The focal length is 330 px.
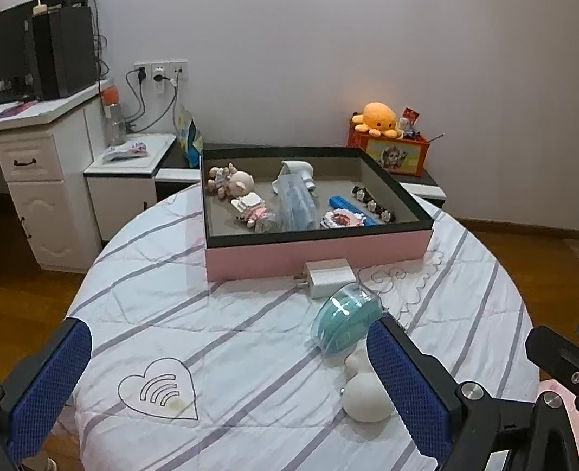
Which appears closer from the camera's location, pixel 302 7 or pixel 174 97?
pixel 302 7

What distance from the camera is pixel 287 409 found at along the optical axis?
0.246 m

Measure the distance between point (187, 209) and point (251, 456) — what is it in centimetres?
34.8

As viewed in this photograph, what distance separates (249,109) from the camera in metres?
1.406

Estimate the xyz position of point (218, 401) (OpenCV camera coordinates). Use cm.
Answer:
(-5.3, 13.5, 24.3)

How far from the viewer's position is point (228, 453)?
20.8 cm

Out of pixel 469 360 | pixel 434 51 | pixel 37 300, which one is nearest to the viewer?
pixel 469 360

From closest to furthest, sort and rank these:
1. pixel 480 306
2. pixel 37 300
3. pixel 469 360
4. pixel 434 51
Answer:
1. pixel 469 360
2. pixel 480 306
3. pixel 37 300
4. pixel 434 51

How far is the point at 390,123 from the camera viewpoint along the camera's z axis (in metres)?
1.272

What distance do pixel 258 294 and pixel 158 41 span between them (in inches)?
52.17

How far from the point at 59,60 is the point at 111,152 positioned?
0.456 m

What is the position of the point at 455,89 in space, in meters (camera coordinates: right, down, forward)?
(0.845, -0.684, 1.384)

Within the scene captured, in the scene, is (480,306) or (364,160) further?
(364,160)

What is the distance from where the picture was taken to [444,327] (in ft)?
1.086

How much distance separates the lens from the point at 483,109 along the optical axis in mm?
1439

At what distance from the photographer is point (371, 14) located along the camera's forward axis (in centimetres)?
117.9

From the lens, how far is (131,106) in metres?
1.327

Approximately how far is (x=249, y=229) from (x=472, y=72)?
5.054 ft

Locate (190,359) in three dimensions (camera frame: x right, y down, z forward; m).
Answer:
(-0.084, 0.111, 0.271)

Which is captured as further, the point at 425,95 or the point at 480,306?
the point at 425,95

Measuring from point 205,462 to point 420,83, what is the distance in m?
1.608

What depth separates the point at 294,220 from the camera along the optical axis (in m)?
0.388

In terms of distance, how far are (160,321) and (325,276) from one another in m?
0.177
